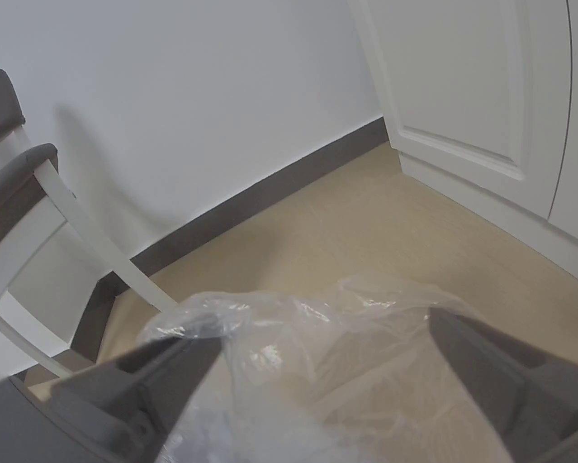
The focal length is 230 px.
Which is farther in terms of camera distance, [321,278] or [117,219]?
[117,219]

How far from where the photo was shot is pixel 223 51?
487 millimetres

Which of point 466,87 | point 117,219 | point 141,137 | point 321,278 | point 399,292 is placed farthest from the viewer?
point 117,219

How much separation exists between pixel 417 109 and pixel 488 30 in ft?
0.693

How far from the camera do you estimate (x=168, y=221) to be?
71.4 centimetres

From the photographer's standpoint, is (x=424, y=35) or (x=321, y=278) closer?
(x=424, y=35)

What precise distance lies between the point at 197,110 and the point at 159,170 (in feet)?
0.662

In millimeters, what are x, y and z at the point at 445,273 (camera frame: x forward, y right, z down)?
(338, 255, 77)

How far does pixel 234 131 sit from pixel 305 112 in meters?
0.210

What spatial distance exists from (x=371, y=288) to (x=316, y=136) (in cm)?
48.4

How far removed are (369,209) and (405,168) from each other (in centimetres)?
15.4

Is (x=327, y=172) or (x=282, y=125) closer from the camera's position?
(x=282, y=125)

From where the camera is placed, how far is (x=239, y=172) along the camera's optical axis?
68.1 cm

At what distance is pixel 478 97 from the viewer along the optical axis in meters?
0.217

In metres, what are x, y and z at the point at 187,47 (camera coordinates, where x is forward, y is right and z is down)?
(0.461, -0.274, -0.442)

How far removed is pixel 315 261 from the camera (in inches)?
19.95

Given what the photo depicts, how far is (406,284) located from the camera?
36.4 centimetres

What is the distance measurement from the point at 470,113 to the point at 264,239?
1.796 feet

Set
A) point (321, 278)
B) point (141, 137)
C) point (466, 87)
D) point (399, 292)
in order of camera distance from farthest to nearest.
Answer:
point (141, 137)
point (321, 278)
point (399, 292)
point (466, 87)

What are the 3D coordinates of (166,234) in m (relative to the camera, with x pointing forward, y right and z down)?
(0.733, -0.398, 0.017)

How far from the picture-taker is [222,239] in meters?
0.746

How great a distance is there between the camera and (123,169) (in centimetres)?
59.0

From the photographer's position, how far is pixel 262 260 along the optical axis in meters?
0.589
